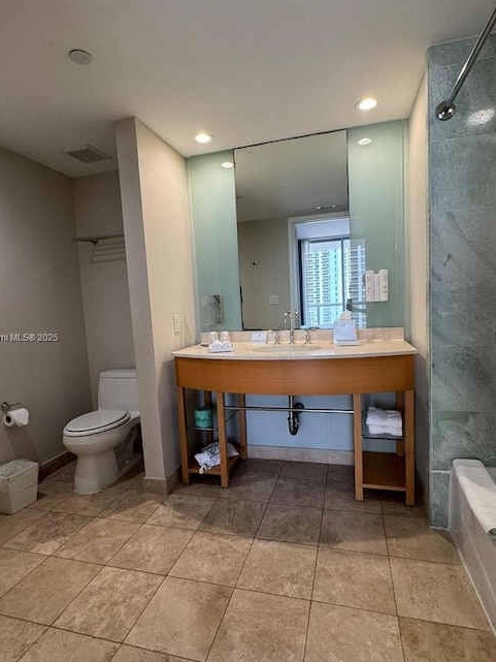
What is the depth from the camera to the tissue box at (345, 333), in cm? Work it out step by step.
Edge pixels: (332, 332), (357, 332)
Real size across the view: about 16.1 cm
Apparent size = 357 - 332 = 25 px
Focal length: about 340 px
Depth = focal length * real size / apparent size = 340 * 16.1 / 25 = 219.0 cm
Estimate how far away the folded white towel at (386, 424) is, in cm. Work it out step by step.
Edge pixels: (365, 422), (402, 422)
Real size across the view: about 21.8 cm
Apparent size = 402 - 365 = 37 px
Depth = focal length * real size / apparent size = 340 * 21.8 / 37 = 200.3 cm
